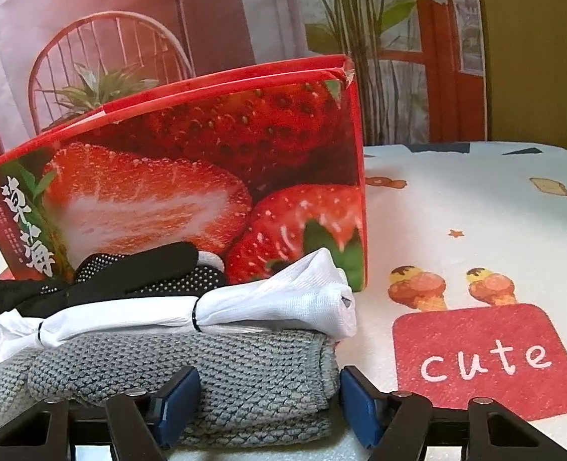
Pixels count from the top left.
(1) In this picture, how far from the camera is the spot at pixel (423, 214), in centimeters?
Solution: 30.5 centimeters.
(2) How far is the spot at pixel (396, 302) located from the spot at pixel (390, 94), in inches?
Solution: 19.3 inches.
